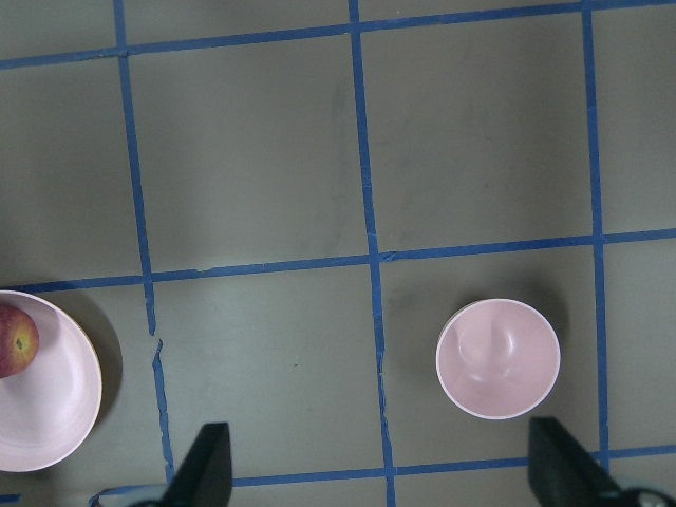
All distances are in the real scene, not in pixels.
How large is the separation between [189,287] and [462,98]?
0.348 metres

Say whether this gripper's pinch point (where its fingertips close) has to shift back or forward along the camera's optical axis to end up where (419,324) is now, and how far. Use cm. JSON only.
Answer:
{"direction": "forward", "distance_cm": 36.8}

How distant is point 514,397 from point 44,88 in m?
0.582

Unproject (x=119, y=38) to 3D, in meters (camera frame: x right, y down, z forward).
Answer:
(-0.226, -0.223, 0.504)

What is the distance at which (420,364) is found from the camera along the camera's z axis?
20.96 inches

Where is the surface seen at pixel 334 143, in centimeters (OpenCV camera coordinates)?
(-0.5, -11.7, 51.0)

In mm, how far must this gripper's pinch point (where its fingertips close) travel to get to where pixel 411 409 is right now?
398

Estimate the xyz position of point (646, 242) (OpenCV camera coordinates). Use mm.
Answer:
(324, -13, 515)

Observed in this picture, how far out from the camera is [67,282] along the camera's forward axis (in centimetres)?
52.7

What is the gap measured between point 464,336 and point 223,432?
0.425 m

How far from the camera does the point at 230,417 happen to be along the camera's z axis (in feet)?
1.769

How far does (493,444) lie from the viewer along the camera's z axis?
540 millimetres

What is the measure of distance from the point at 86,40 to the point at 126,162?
0.130 meters

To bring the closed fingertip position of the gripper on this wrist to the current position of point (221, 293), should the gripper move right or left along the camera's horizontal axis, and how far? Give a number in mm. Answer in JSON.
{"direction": "left", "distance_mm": 139}

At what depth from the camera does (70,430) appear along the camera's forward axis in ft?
1.740

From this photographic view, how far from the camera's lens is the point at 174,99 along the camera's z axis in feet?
1.669

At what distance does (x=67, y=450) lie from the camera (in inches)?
20.39

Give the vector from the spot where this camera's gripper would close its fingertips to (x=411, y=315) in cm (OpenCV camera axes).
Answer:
(6.5, 0.7, 36.7)

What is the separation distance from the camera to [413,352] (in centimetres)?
53.1

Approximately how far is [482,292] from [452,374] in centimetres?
9.3

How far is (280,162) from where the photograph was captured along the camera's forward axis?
513mm

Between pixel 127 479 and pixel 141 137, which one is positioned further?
pixel 127 479

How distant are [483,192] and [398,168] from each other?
0.302ft

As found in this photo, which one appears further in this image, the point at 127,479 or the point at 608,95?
the point at 127,479

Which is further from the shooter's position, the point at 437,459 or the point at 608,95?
the point at 437,459
